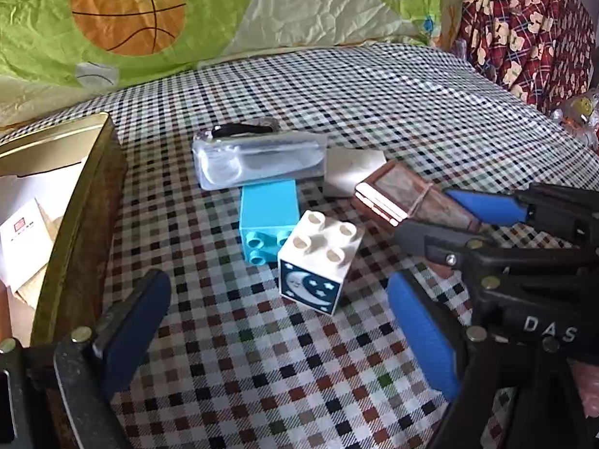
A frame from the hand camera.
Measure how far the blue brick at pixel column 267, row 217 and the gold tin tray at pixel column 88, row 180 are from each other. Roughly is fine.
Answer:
11 centimeters.
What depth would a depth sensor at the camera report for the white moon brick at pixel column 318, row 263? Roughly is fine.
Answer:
12 centimeters.
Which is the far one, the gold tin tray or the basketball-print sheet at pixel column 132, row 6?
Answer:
The basketball-print sheet.
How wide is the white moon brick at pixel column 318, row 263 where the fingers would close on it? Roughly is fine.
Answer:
3 centimeters.
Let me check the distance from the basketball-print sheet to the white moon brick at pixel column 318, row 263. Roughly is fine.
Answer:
38 centimeters.
